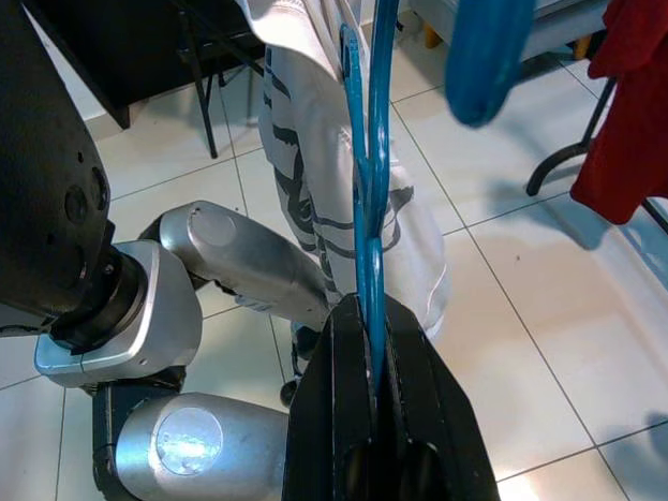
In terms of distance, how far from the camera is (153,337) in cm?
33.7

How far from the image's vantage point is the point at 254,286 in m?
0.48

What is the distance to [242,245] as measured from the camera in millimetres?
459

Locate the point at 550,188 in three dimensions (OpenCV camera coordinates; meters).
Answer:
(0.536, -0.155, 1.079)

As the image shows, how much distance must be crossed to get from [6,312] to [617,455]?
927 millimetres

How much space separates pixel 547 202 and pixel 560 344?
0.36m

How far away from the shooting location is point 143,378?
348 mm

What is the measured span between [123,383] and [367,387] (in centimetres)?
33.4

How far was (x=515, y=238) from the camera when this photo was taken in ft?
3.36

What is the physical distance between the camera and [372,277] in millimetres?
89

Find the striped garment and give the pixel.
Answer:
(311, 157)

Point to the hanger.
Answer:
(367, 210)

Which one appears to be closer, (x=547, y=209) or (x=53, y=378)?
(x=53, y=378)

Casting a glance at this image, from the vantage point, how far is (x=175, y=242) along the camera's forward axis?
43.2 cm

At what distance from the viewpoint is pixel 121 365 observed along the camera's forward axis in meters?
0.32

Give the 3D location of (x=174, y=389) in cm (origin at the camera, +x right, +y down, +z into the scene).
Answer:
(-13.5, 11.8, 36.9)

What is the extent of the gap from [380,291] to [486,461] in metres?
0.04

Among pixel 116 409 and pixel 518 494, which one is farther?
pixel 518 494
